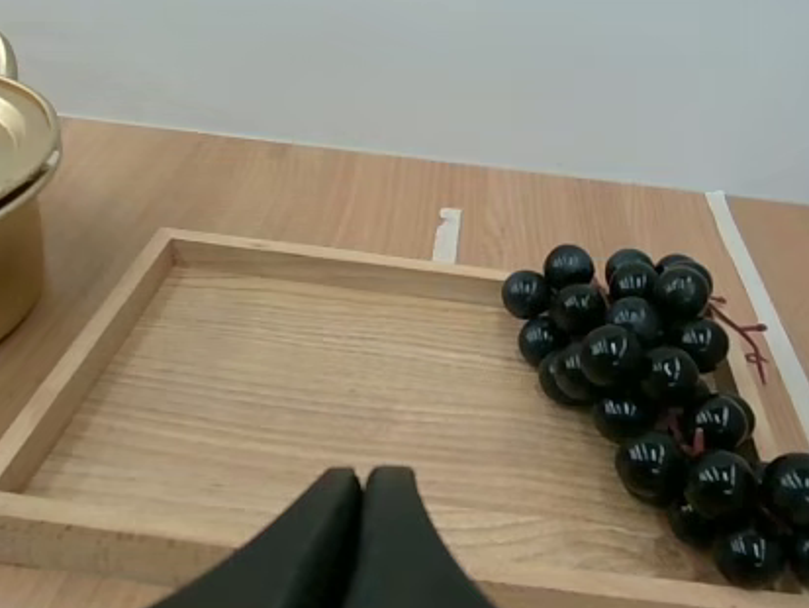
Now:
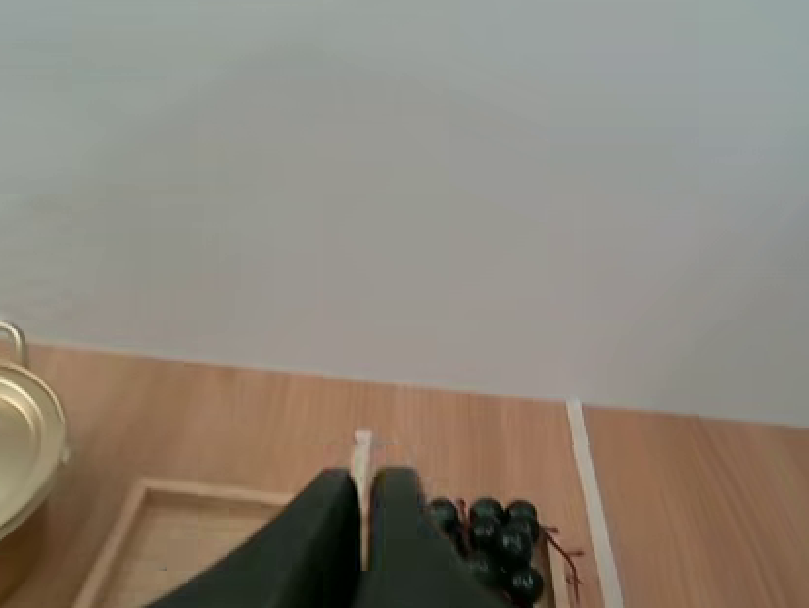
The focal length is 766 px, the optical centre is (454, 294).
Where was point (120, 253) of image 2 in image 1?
out of view
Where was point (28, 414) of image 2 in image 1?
[10, 122]
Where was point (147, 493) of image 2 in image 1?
[172, 245]
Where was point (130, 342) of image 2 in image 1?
[159, 111]
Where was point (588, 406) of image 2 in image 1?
[734, 198]
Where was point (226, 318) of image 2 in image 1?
[275, 74]
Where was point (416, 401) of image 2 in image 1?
[514, 183]
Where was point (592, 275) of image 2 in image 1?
[754, 0]
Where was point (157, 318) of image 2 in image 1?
[191, 75]
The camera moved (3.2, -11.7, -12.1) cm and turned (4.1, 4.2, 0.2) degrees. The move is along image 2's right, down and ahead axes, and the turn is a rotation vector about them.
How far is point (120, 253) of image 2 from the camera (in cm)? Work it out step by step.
In image 1: out of view, so can't triangulate
Estimated depth ~ 54.6 cm
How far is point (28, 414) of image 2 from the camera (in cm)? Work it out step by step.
In image 1: (10, 122)
Lens distortion: small
Corrected for the turn = (10, 122) rotated by (-4.1, -4.2, -0.2) degrees = (-62, 174)
Parallax in y = 174 - 414 = -240 px
Pixels from centre = 174 - 294 = -120 px
Depth = (focal length * move down - pixels from centre * move ahead) / parallax = (766 * (-11.7) - (-120) * (-12.1)) / (-240) = (-8962.2 - 1452) / (-240) = -10414.2 / (-240) = 43.4 cm
